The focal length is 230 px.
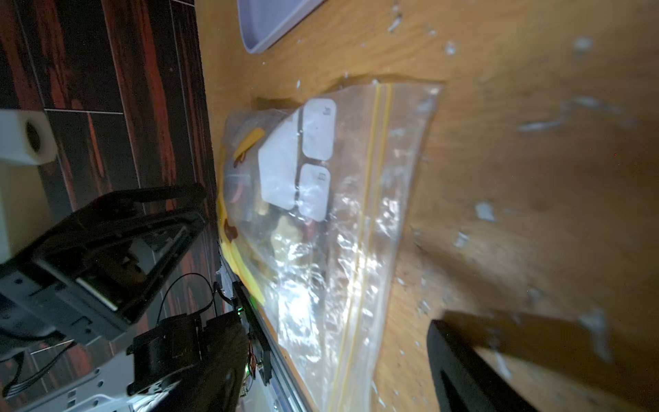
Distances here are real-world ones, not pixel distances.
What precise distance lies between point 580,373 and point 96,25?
767 millimetres

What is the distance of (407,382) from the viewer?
11.4 cm

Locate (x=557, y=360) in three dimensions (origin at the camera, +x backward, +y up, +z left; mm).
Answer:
(-64, -41, -63)

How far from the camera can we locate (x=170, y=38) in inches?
20.59

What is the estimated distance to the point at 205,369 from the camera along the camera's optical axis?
0.243ft

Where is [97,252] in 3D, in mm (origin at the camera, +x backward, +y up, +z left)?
(-139, -27, 143)

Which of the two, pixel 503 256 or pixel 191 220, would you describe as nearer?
pixel 503 256

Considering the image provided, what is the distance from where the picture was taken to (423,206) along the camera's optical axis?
93mm

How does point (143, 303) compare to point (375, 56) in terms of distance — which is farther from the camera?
point (143, 303)

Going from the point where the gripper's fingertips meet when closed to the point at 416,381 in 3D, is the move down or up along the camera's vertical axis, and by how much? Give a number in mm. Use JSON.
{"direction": "down", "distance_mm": 28}

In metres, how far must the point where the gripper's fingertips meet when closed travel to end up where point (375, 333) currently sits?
0.04

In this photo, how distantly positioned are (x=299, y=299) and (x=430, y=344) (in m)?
0.08

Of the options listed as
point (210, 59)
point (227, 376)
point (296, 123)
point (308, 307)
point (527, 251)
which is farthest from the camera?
point (210, 59)

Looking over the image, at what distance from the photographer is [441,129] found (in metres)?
0.08

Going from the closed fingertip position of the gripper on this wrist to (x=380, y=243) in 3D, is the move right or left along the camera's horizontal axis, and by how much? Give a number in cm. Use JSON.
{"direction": "right", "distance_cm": 2.2}

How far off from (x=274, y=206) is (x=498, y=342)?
119 millimetres

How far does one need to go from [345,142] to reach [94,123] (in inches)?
25.41

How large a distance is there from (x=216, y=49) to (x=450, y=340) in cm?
45.3

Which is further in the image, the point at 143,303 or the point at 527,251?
the point at 143,303

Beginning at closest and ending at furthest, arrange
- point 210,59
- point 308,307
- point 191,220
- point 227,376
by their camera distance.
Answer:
point 227,376 < point 308,307 < point 191,220 < point 210,59

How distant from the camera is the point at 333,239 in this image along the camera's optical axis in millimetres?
124

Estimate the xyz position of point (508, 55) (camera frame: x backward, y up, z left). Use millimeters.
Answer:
(-65, 39, -49)

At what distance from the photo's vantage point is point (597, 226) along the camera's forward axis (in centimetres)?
5.5

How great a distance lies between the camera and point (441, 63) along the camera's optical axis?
80mm

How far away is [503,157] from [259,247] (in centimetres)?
13.8

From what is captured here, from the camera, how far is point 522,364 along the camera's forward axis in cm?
7.2

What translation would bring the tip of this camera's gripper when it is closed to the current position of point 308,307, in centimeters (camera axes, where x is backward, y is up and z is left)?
(-4.6, -0.8, 1.6)
